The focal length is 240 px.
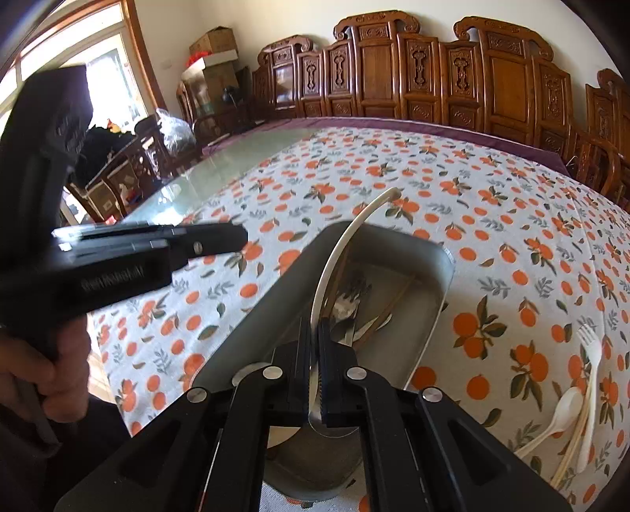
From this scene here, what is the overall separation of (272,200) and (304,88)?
1.383 meters

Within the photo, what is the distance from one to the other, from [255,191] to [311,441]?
1.371 ft

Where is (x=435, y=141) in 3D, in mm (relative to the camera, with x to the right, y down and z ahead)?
(292, -298, 473)

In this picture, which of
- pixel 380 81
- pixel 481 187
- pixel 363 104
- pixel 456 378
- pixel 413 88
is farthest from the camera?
pixel 363 104

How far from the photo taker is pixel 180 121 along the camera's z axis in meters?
1.439

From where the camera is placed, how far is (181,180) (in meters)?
0.658

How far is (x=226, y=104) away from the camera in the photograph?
145.8 centimetres

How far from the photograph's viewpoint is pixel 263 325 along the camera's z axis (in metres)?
0.188

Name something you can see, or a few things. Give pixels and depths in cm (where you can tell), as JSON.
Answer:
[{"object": "bench", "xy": [508, 95]}, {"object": "metal tray", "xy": [435, 311], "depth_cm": 19.4}, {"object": "white ladle", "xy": [326, 271]}, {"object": "white fork", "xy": [591, 355]}, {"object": "white spoon", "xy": [559, 410]}]

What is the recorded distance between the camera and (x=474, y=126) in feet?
2.676

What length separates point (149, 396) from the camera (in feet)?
0.608

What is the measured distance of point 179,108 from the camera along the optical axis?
1512 mm

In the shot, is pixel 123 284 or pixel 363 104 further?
pixel 363 104

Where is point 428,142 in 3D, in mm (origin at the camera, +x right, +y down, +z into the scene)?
(271, -291, 475)

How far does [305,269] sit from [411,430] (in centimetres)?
16.6

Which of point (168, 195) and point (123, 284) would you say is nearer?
point (123, 284)

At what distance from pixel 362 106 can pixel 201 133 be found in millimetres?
1103

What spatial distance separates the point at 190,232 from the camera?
4.59 inches
